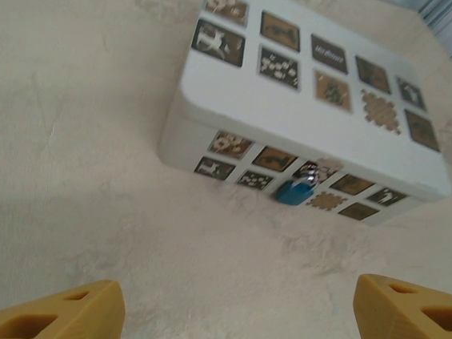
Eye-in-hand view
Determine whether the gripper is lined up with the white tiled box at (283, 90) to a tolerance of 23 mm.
no
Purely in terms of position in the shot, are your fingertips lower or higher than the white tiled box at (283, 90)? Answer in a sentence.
The fingertips are lower in the shot.
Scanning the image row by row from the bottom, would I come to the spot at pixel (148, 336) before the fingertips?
Yes.
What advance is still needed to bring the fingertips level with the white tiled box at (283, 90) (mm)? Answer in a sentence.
Only counting the approach direction, the white tiled box at (283, 90) is forward of the fingertip plane by 171 mm.
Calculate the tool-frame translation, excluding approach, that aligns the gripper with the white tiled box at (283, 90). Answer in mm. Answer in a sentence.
To center the white tiled box at (283, 90) on the tool axis, the gripper moves 36 mm to the right and 27 mm up.
